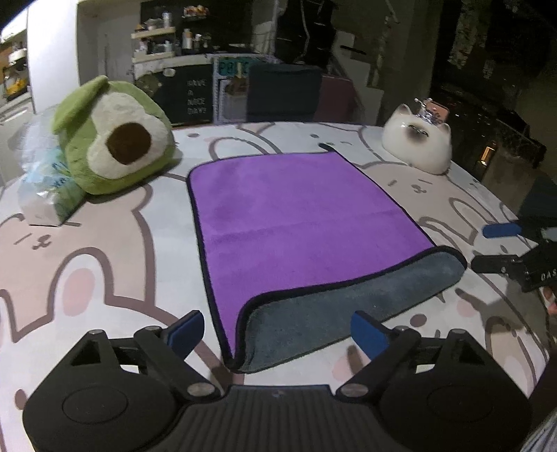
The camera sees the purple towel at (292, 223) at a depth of 308 mm.
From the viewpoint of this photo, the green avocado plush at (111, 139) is 281 mm away.
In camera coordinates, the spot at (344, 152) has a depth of 494 mm.
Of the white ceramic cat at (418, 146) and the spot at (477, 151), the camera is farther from the spot at (477, 151).
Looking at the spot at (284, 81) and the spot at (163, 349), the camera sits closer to the spot at (163, 349).
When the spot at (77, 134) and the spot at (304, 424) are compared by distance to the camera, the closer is the spot at (304, 424).
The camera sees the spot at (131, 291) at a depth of 225 mm.
